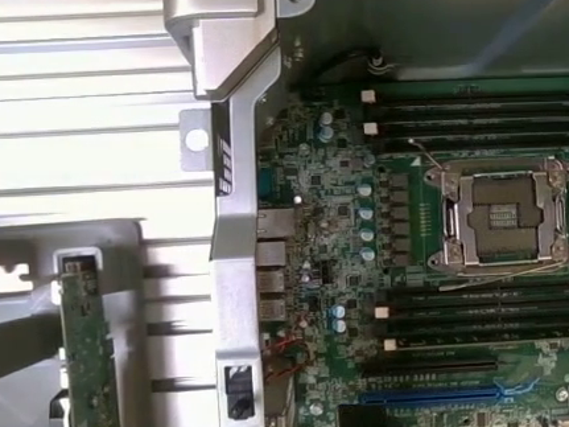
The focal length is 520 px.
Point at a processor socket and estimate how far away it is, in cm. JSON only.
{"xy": [503, 205], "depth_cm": 34.1}
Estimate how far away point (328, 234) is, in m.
0.339
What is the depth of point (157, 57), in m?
0.356
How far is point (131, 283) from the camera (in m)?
0.355
